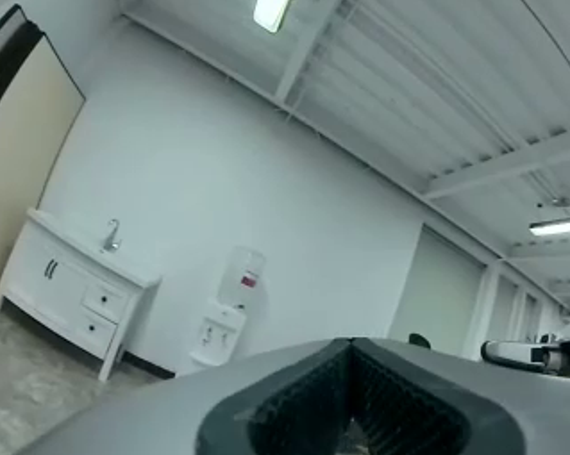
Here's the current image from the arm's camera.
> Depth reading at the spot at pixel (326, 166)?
In this image, the depth of the spot at pixel (326, 166) is roughly 2.84 metres.
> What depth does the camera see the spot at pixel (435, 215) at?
The distance between the camera and the spot at pixel (435, 215) comes out to 3.17 metres.
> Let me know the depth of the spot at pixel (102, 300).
The spot at pixel (102, 300) lies at roughly 1.78 metres from the camera.
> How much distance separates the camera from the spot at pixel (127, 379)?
The range from the camera to the spot at pixel (127, 379) is 1.91 metres.
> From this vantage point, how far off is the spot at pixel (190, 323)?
Relative to the camera, the spot at pixel (190, 323) sits at a depth of 2.34 metres.
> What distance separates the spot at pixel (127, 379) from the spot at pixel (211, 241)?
The distance of the spot at pixel (127, 379) from the spot at pixel (211, 241) is about 1.32 metres.
